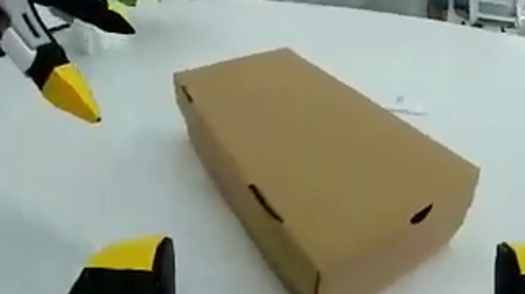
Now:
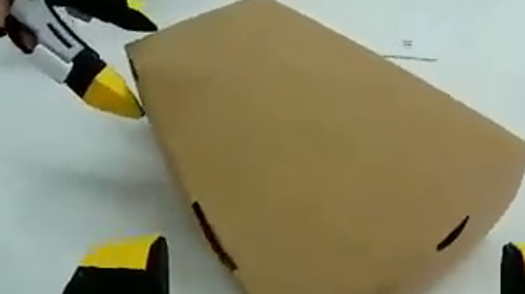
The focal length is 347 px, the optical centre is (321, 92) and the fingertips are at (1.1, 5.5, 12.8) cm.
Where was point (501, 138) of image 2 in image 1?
[455, 162]
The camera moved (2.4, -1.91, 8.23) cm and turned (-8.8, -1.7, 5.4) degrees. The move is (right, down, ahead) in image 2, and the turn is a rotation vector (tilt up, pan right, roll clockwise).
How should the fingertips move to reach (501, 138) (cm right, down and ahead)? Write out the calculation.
Match in image 1: (455, 162)
Lens distortion: large, but it mostly cancels out here
With the camera's turn undone = (455, 162) rotated by (8.8, 1.7, -5.4) degrees = (468, 95)
Shift in y = 95 − 138 = -43 px
Pixels from centre = 95 − 92 = 3 px
Depth = (focal length × move down − pixels from centre × move ahead) / shift = (347 × (-1.91) − 3 × 8.23) / (-43) = (-662.77 − 24.69) / (-43) = -687.46 / (-43) = 16.0 cm
Right of the camera ≈ 9.2 cm
Down from the camera ≈ 2.4 cm
Offset = (right, down, depth) − fingertips = (9.2, 2.4, 16.0) − (1.1, 5.5, 12.8) = (8.1, -3.1, 3.2) cm
Would the fingertips close on that exact spot? no
